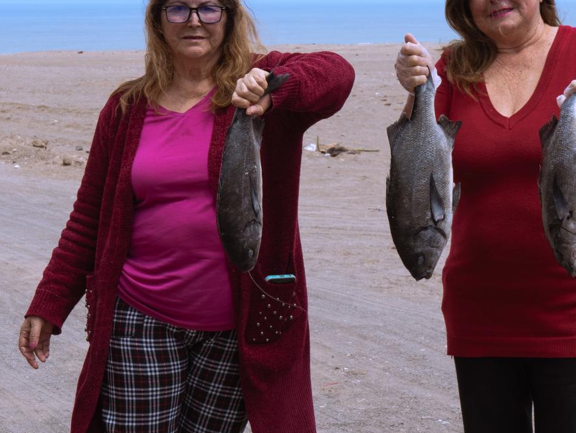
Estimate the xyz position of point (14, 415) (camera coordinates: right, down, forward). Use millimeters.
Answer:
(-1539, 1118, 6132)

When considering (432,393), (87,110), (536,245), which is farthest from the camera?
(87,110)

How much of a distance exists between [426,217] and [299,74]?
2.10 feet

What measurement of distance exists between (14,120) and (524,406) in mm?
15495

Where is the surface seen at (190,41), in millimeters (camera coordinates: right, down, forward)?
(-324, -580, 3580)

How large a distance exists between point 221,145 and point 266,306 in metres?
0.56

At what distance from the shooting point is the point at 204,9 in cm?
357

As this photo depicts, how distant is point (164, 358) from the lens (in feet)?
11.8

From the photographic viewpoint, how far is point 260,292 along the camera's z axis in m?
3.55

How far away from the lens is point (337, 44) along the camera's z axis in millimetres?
47971

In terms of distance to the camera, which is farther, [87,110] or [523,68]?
[87,110]

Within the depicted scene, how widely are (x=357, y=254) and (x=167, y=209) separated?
628cm

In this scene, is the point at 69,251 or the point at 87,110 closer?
the point at 69,251

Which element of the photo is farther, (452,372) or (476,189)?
(452,372)

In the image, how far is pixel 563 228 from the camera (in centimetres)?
284

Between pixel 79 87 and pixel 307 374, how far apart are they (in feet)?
68.1

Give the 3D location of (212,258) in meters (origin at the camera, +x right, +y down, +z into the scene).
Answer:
(-0.25, 0.14, 3.54)

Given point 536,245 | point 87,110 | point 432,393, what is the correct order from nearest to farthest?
1. point 536,245
2. point 432,393
3. point 87,110

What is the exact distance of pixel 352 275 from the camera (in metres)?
9.09

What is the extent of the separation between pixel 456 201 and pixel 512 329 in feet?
1.88

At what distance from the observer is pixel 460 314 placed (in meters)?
3.54

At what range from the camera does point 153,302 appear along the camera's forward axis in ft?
11.7

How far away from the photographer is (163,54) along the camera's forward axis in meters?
3.70
